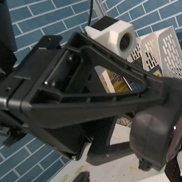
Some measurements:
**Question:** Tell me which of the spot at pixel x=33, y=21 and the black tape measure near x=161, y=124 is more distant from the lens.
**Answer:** The spot at pixel x=33, y=21

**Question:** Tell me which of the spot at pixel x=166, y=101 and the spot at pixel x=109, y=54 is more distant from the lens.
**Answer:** The spot at pixel x=109, y=54

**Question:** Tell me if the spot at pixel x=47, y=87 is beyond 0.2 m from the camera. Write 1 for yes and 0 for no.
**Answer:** 0

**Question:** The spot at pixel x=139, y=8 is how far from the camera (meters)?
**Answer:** 0.621 m

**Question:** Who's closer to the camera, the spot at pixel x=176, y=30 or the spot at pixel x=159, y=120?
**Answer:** The spot at pixel x=159, y=120

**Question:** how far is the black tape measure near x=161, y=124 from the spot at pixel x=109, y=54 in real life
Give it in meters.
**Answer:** 0.060 m

